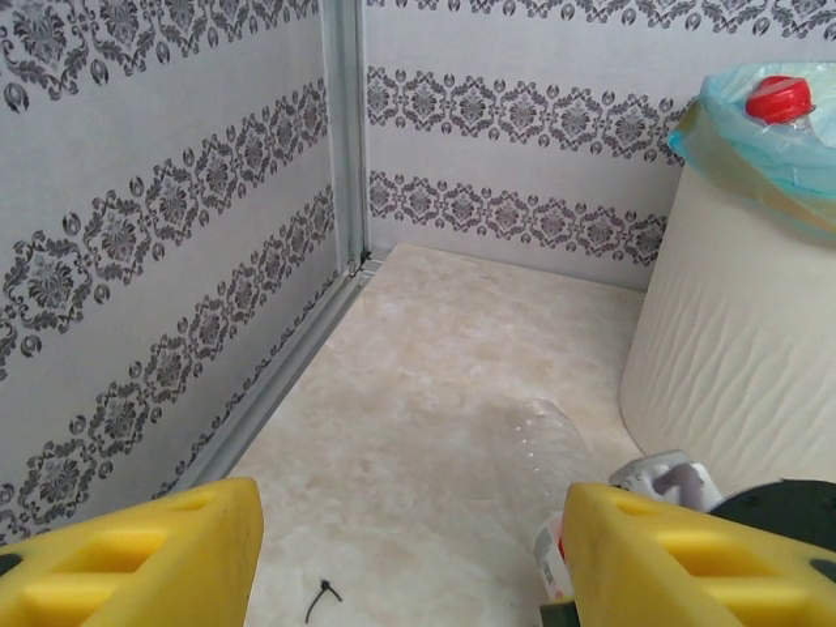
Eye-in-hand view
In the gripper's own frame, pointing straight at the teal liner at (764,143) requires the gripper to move up.
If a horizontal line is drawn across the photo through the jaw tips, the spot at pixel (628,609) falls below it.
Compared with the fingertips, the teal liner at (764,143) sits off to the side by 20 cm to the right.
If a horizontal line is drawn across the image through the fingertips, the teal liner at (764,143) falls above it.
